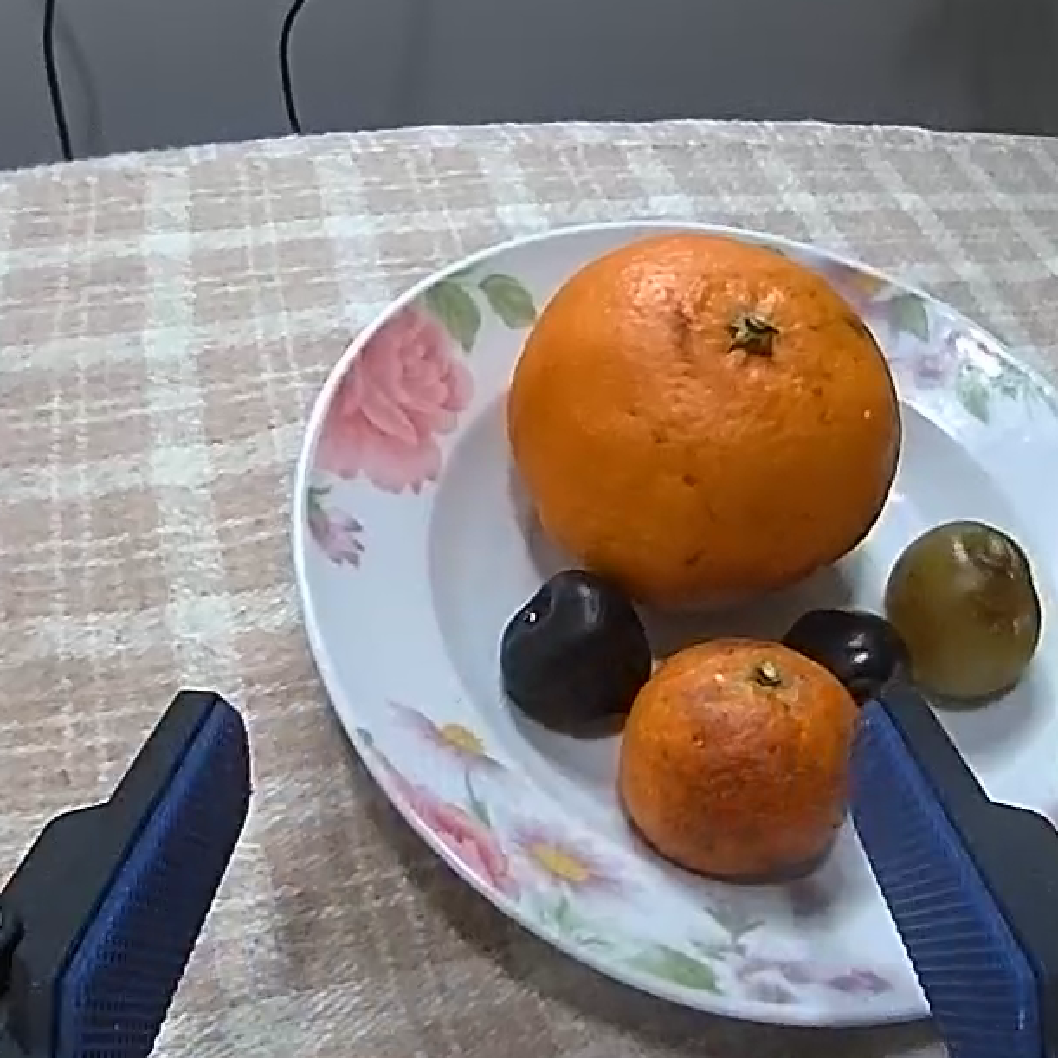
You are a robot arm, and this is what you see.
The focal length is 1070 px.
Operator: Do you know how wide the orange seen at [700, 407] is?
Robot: 6.8 centimetres
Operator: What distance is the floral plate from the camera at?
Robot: 18.8 centimetres
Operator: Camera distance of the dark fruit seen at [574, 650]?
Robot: 17.4 centimetres
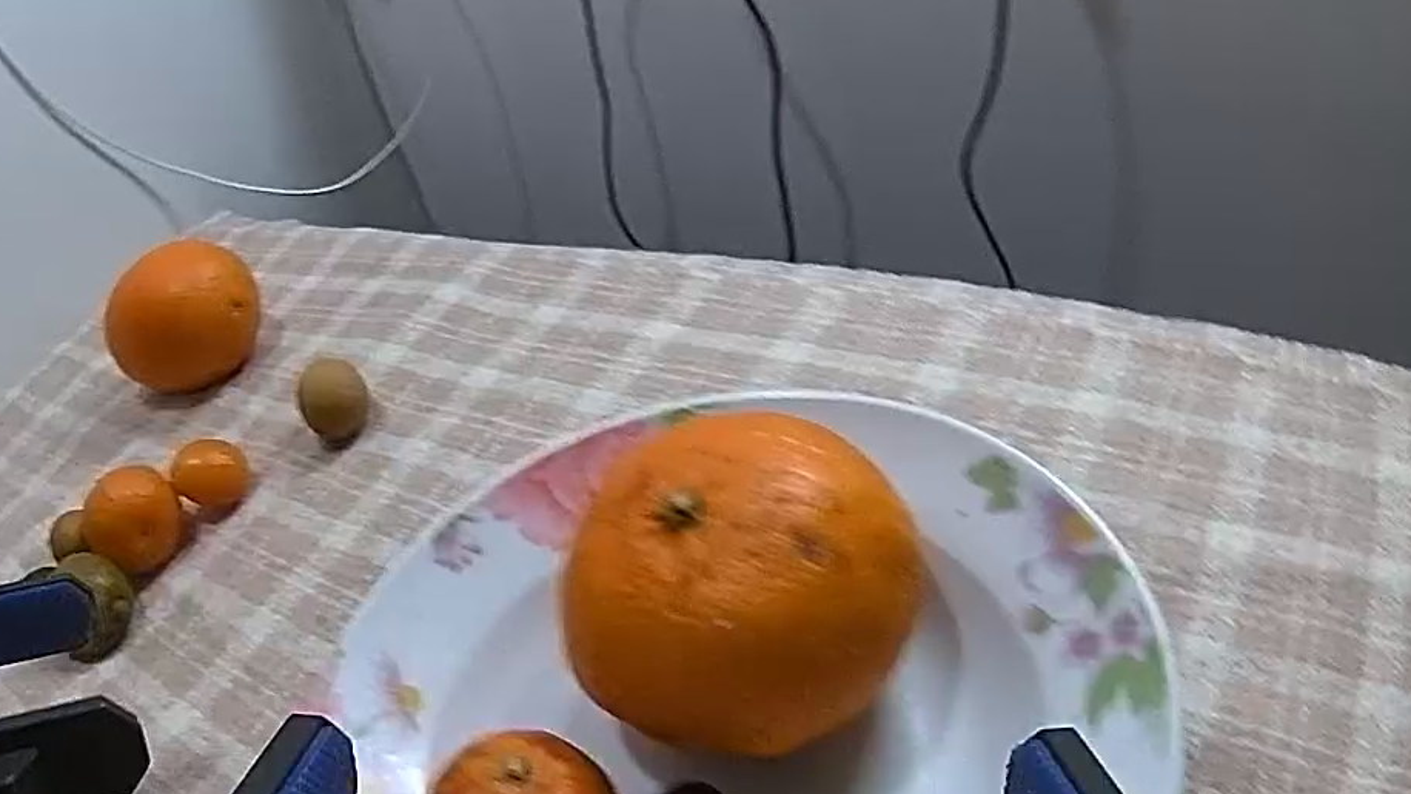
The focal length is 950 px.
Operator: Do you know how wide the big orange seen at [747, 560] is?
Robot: 6.6 centimetres
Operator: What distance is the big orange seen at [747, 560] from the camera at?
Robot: 16.5 centimetres
